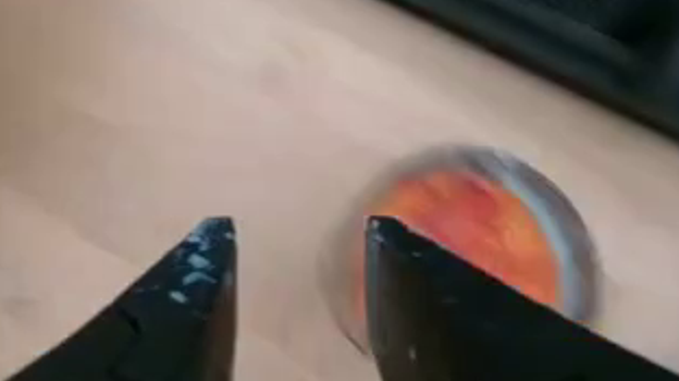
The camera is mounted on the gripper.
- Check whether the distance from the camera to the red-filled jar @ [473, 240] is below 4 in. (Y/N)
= N
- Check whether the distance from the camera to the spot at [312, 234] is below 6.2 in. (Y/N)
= N
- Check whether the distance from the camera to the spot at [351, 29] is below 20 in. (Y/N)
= Y
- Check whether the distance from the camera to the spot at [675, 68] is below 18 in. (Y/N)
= Y
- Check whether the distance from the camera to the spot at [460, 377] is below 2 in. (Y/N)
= N
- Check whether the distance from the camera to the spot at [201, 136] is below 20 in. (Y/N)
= Y
